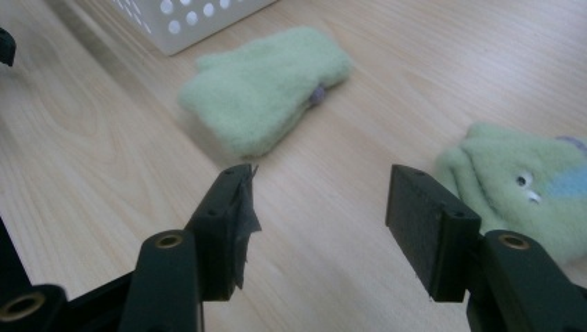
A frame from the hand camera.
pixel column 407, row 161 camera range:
181 millimetres
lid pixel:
not in this picture
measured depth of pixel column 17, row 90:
220 millimetres
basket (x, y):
column 187, row 24
